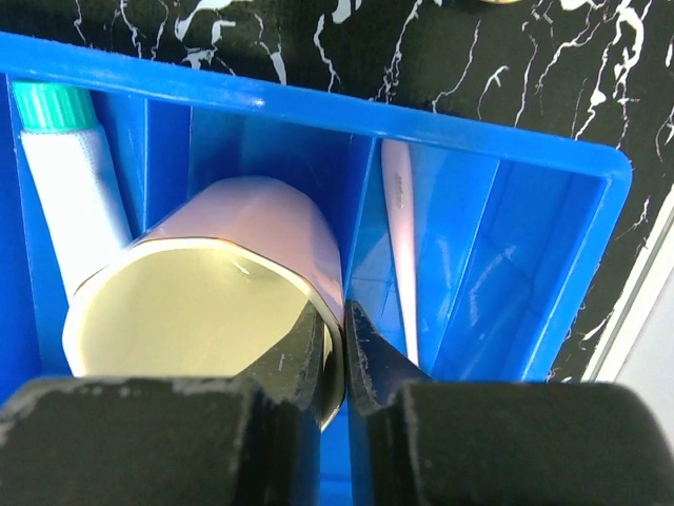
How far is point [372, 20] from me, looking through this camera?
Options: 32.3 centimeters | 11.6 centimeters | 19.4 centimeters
19.4 centimeters
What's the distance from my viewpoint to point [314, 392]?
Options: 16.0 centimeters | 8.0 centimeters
8.0 centimeters
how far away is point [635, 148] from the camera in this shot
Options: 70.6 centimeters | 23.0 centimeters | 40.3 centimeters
23.0 centimeters
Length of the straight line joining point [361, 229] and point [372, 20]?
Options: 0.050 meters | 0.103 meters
0.103 meters
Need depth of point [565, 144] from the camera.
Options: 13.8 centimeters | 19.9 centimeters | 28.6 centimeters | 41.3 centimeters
13.8 centimeters
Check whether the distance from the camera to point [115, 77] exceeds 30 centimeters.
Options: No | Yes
No
